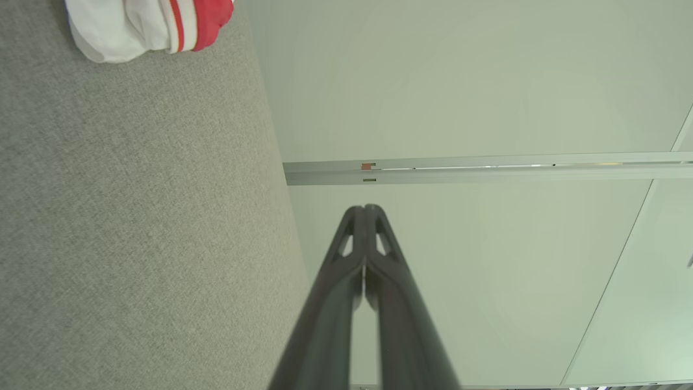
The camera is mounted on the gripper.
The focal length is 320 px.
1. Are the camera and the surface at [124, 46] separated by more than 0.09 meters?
yes
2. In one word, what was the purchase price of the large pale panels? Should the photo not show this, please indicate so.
Unknown
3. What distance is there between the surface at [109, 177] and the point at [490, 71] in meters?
roughly 0.690 meters
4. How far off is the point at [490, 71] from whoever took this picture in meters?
roughly 0.652 meters
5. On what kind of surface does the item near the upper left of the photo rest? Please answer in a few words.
A grey, carpet-like surface
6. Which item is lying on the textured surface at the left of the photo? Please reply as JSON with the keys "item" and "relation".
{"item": "red and white fabric item", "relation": "on"}
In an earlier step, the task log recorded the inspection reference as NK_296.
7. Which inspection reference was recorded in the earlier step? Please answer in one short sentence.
The recorded inspection reference was NK_296.
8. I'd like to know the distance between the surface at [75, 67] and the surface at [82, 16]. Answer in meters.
roughly 0.025 meters
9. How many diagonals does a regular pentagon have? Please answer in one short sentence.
A regular pentagon has five diagonals.
